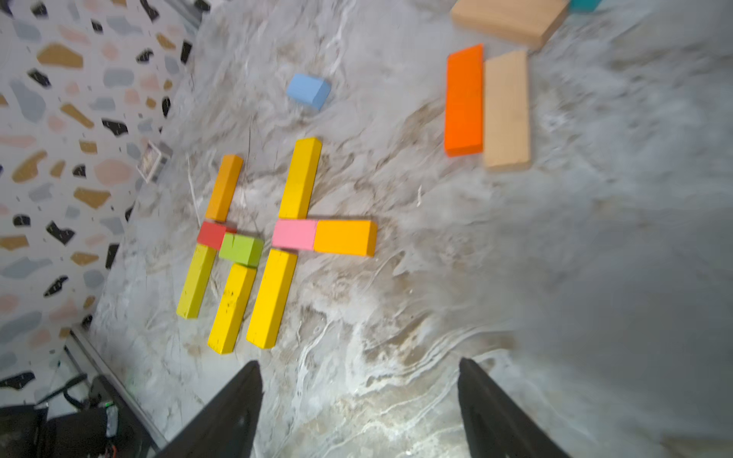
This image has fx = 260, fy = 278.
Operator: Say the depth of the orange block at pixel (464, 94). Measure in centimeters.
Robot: The depth is 21.1 cm.
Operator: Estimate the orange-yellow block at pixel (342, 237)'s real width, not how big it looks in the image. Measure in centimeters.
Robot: Best guess: 3.0 cm.
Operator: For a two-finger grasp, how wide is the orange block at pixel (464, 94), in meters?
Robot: It's about 0.028 m across.
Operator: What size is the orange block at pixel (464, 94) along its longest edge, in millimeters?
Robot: Somewhere around 89 mm.
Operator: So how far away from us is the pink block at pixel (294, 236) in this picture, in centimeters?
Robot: It's 26.6 cm away.
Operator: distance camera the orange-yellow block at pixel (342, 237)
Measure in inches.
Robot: Roughly 9.3 in from the viewpoint.
